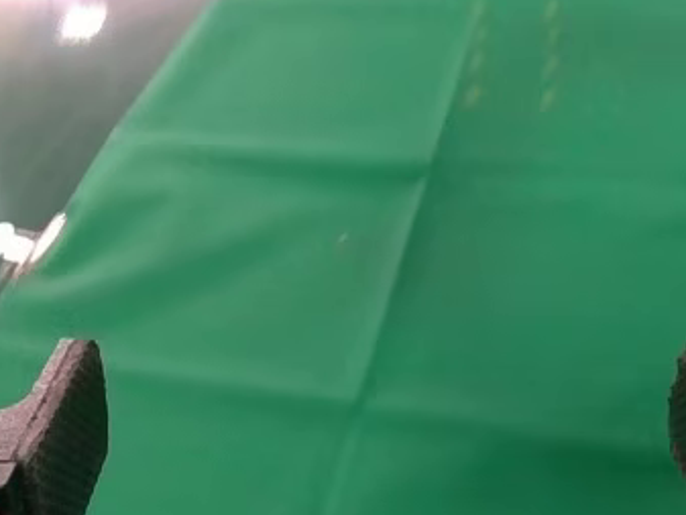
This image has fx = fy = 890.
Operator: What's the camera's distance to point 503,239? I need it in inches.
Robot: 29.8 in
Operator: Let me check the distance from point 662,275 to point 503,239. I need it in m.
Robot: 0.131 m
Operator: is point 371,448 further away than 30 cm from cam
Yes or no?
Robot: Yes
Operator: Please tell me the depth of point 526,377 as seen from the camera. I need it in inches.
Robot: 25.6 in
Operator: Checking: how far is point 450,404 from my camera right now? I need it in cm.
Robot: 63.7 cm
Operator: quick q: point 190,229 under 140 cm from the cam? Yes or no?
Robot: Yes
